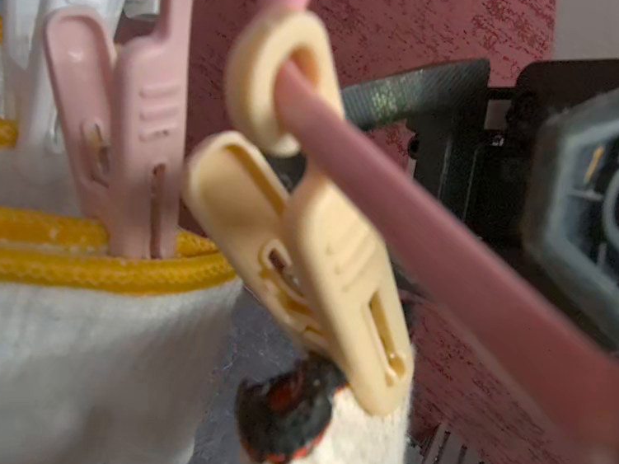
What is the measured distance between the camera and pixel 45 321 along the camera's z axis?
4.40 inches

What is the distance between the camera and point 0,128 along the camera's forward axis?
152 mm

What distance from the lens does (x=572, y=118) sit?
2.82 inches

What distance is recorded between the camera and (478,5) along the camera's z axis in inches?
23.36

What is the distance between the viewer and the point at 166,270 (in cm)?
11.5

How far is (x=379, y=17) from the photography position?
2.116 ft

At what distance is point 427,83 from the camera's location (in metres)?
0.136

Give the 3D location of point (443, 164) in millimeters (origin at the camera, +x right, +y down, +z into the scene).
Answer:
(36, -17, 149)

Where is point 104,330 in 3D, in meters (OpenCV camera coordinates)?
(-0.041, 0.019, 0.115)

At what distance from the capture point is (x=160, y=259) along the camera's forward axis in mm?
118

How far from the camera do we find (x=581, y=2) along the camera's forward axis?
15.0 cm
